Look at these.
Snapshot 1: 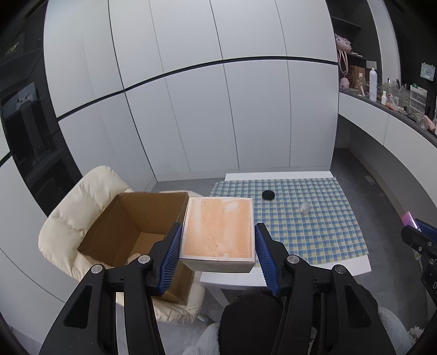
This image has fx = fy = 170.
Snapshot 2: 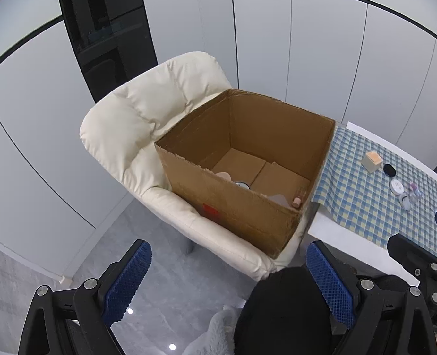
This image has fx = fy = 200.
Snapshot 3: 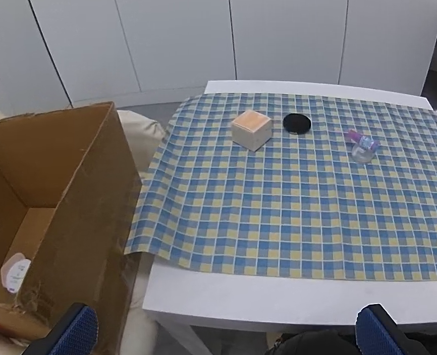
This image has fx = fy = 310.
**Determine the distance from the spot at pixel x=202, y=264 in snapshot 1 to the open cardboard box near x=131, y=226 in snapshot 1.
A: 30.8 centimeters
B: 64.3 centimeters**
B

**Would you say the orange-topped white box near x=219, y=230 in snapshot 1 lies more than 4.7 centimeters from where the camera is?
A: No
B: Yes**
B

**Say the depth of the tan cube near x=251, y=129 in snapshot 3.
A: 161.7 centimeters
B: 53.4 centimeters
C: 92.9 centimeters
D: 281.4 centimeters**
B

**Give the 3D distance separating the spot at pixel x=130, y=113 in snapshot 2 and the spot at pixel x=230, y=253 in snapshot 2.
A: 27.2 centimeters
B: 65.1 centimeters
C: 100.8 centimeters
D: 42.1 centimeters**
D

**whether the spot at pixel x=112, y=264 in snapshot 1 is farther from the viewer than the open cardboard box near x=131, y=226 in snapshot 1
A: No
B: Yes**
A

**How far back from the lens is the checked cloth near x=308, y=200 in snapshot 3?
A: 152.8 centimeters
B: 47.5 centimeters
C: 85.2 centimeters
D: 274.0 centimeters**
B

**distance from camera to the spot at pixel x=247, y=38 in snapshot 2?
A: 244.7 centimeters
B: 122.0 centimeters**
B

